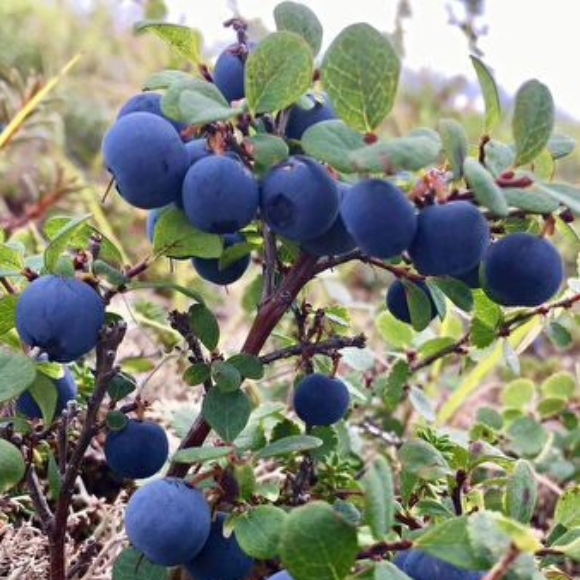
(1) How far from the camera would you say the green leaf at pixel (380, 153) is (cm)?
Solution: 11.6 cm.
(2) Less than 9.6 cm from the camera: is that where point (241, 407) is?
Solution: No.
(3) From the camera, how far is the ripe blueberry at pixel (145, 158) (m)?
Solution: 0.126 m.
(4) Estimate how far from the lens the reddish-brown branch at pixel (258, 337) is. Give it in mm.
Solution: 146 mm.
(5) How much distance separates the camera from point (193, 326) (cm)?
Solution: 14.7 cm.
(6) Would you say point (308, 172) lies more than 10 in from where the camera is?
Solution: No.
